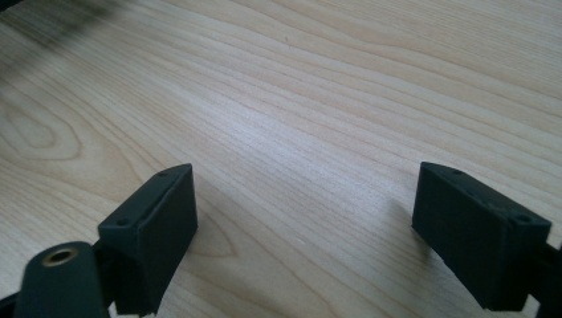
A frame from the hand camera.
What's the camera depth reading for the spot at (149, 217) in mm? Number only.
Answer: 67
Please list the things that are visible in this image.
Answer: Two black gripper fingers and a wood-grain surface.
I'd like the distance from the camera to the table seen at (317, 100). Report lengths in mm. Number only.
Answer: 155
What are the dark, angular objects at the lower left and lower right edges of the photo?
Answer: They appear to be the two fingers of a gripper.
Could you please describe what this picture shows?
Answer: The picture shows a pair of open black gripper fingers above a light wood-grain surface with no objects between them.
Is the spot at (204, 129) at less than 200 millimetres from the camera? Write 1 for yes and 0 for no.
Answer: 1
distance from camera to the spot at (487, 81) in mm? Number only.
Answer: 158
